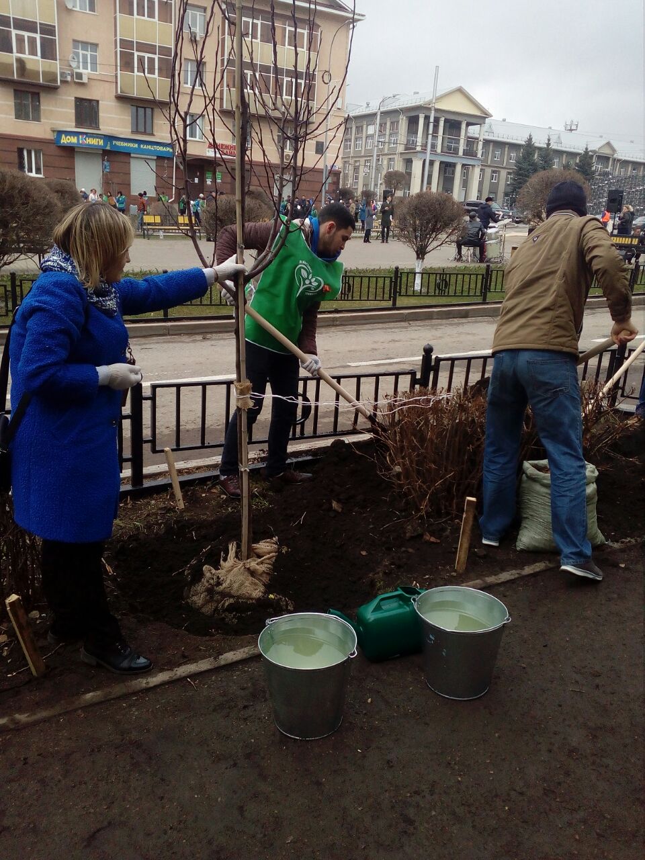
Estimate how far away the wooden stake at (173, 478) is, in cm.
425.0
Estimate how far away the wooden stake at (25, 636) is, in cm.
265.8
